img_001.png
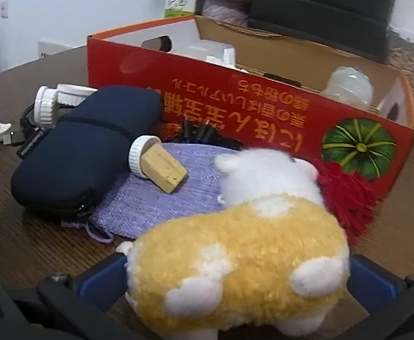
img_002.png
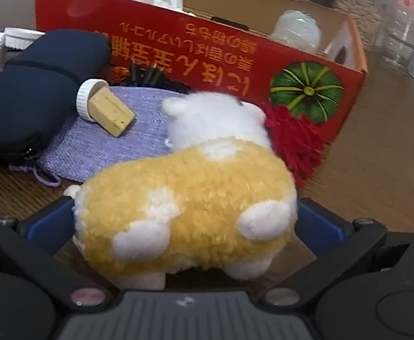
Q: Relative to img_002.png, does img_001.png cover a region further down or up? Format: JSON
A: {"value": "up"}
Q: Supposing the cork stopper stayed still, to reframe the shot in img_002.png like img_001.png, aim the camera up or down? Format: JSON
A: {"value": "up"}
